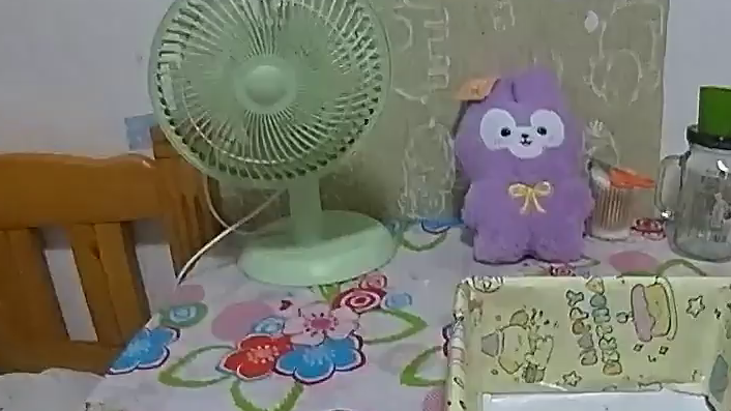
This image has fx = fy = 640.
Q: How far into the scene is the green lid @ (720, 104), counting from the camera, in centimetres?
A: Around 59.8 centimetres.
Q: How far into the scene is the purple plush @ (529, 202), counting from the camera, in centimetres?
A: Around 64.4 centimetres.
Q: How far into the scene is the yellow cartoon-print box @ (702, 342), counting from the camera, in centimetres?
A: Around 41.4 centimetres.
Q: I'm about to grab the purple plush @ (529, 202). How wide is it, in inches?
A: Probably around 5.2 inches.
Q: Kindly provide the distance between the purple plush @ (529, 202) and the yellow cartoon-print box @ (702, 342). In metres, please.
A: About 0.275 metres apart.
